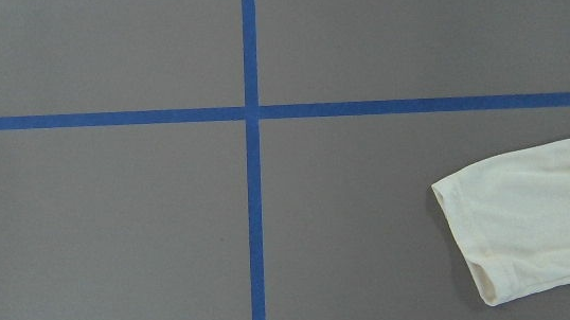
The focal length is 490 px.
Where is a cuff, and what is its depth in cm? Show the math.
Position in the image: (477, 232)
Edges: (444, 178), (506, 301)
Apparent size = sqrt((506 - 444)^2 + (301 - 178)^2) = 138 px
Physical size ≈ 9.1 cm
Distance from the camera = focal length * physical size / apparent size = 490 * 9.1 / 138 = 32.3 cm
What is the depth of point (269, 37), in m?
0.364
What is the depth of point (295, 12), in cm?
36.3
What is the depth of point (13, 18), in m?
0.378
